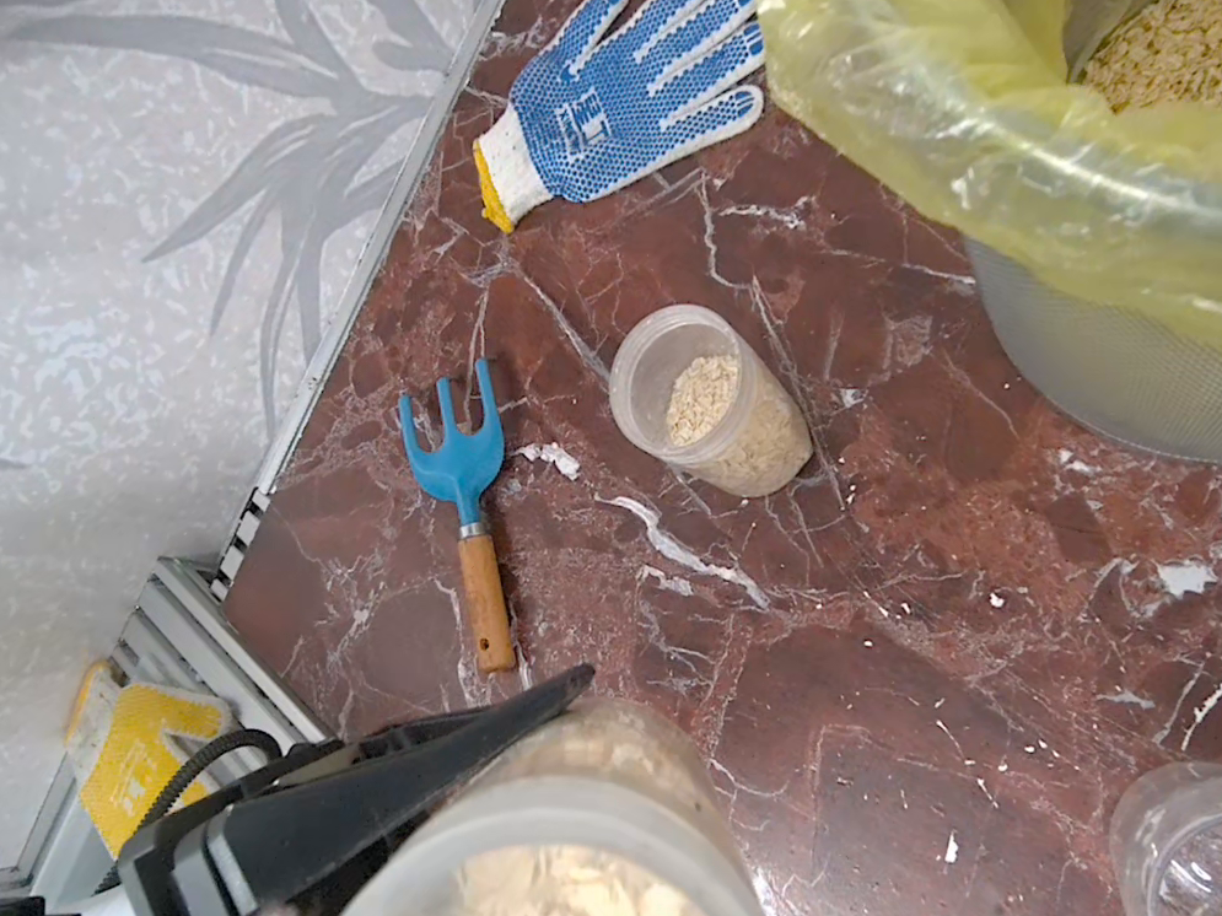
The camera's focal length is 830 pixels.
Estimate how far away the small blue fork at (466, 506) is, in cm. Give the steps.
True span ≈ 18.4 cm
Opposite edges: (441, 380), (500, 671)
Span in pixels = √((500 − 441)² + (671 − 380)²) = 297 px
Distance = focal length × true span ÷ span in pixels = 830 × 18.4 ÷ 297 = 51.4 cm
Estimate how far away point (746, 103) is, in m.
0.505
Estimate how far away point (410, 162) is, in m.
0.697
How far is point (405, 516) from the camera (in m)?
0.582
